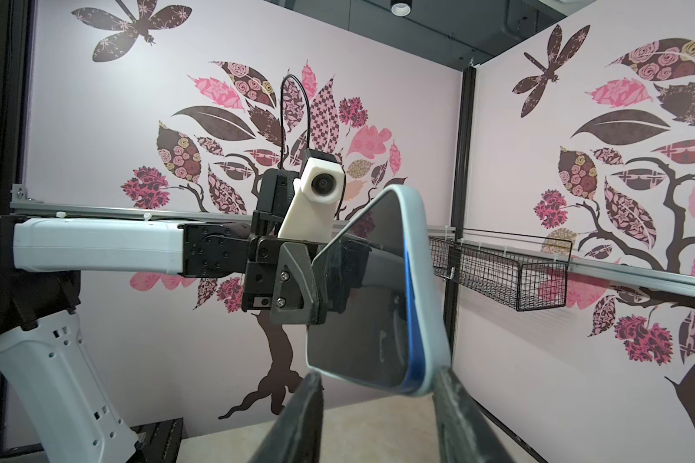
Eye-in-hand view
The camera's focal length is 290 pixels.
Looking at this frame, how far are the fingertips from the phone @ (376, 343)?
Answer: 0.9 in
